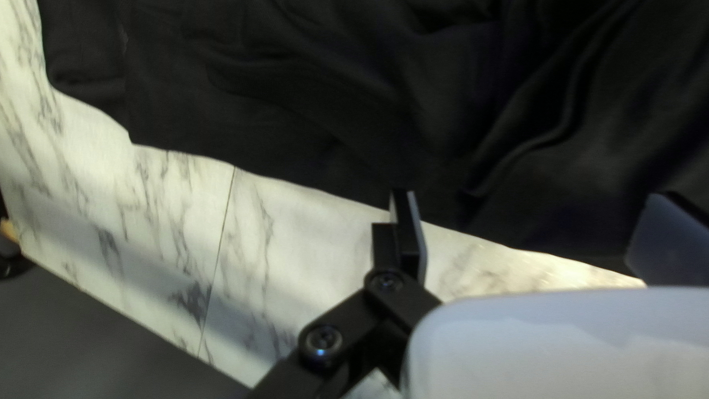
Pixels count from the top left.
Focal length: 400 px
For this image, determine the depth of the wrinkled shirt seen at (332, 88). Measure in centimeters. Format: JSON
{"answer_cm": 21.4}
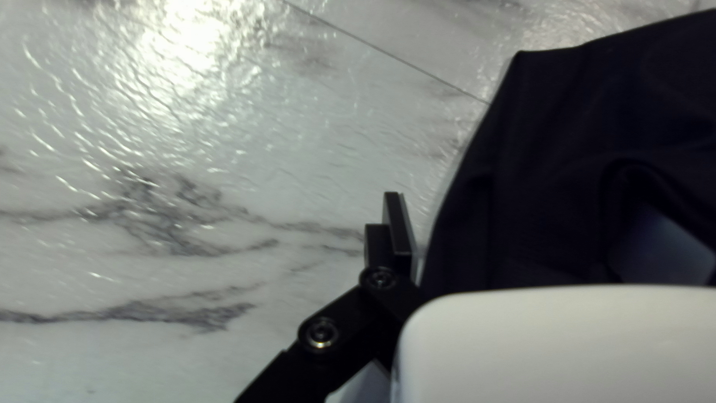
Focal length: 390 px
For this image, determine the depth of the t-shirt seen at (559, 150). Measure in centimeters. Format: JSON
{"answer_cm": 18.0}
